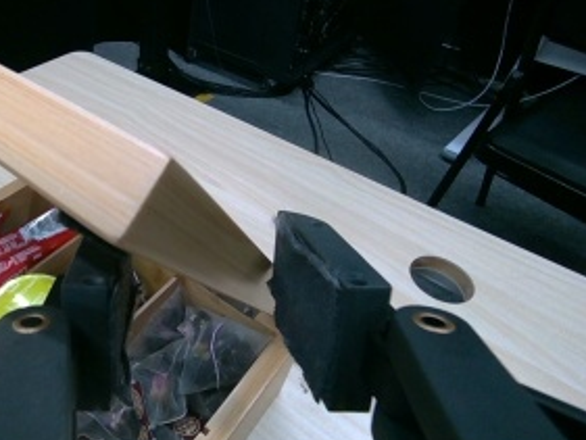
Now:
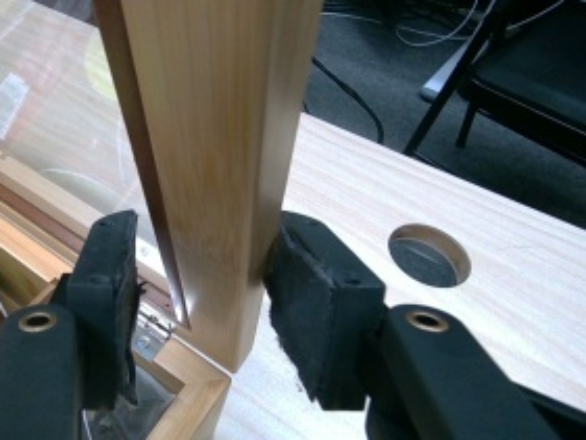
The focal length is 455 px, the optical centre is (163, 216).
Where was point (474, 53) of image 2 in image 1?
[490, 121]
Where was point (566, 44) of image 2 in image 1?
[574, 118]
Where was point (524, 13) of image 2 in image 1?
[540, 87]
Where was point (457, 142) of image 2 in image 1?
[477, 202]
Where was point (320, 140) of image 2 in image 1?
[352, 187]
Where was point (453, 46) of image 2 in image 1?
[473, 113]
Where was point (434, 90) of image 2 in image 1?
[455, 152]
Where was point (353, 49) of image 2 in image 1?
[378, 110]
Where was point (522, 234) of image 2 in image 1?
[516, 268]
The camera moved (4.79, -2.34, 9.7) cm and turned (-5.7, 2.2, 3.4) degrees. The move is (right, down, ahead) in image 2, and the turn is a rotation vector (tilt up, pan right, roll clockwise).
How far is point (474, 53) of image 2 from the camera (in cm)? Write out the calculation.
Same point in image 1: (490, 121)
Lens distortion: small
Corrected for the turn = (490, 121) rotated by (5.7, -2.2, -3.4) degrees = (465, 57)
Parallax in x = 465 - 474 = -9 px, too small to triangulate
Estimated depth: about 85.1 cm
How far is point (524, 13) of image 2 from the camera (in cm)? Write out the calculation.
Same point in image 1: (540, 87)
Lens distortion: small
Corrected for the turn = (540, 87) rotated by (5.7, -2.2, -3.4) degrees = (515, 19)
Parallax in x = 515 - 524 = -9 px, too small to triangulate
Estimated depth: about 161.3 cm
